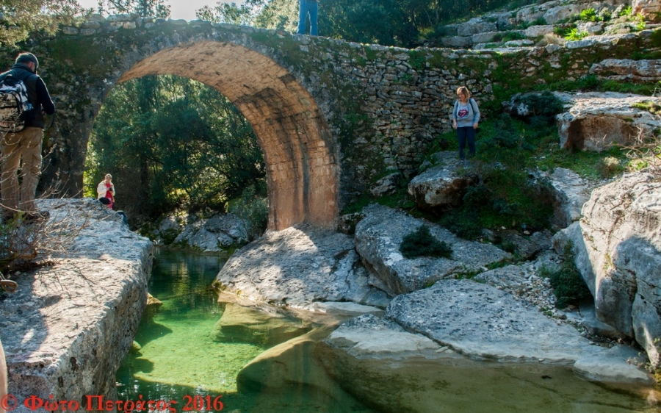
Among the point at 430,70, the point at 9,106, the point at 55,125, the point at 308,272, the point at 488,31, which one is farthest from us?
the point at 488,31

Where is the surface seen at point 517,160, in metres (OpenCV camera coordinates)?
(3.11, -0.76, 8.70)

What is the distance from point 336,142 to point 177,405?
6.47m

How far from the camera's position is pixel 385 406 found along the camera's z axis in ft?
13.8

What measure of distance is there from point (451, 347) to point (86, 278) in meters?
3.50

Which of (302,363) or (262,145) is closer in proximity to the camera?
(302,363)

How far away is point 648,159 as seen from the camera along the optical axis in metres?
5.62

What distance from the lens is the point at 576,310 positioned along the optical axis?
5.82m

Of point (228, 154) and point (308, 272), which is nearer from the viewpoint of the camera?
point (308, 272)

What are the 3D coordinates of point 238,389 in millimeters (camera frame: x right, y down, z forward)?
(-835, 1654, 4742)

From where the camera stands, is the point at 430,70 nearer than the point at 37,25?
No

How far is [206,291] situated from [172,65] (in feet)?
13.8

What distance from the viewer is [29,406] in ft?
8.57

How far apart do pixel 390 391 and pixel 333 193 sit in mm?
6067

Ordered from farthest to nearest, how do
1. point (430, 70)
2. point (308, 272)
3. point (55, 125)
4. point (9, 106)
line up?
1. point (430, 70)
2. point (308, 272)
3. point (55, 125)
4. point (9, 106)

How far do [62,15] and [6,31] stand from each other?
0.64 metres

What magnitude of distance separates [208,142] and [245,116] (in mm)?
10336

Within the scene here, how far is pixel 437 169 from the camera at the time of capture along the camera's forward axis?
29.9ft

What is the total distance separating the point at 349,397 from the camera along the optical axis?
4.43 m

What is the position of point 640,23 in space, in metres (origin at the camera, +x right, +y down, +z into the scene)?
(7.44, -4.39, 12.58)

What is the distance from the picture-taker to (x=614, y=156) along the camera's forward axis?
8141 millimetres

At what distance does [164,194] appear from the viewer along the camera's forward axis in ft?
72.8

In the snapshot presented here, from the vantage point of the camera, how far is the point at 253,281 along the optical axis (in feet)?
30.6
